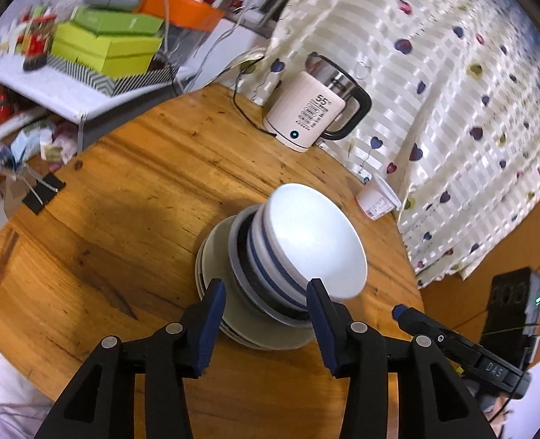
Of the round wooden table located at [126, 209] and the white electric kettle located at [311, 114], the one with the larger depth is the white electric kettle.
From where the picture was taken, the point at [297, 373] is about 19.5 centimeters away.
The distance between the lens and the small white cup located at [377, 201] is 53.7 centimeters.
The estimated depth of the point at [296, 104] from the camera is 47.5 centimeters.
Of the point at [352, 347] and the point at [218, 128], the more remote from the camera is the point at [218, 128].
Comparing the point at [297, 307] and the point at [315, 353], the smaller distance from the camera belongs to the point at [297, 307].
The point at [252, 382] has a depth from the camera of 16.7 centimeters.
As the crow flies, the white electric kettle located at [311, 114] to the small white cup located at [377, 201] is 27.3 centimeters.
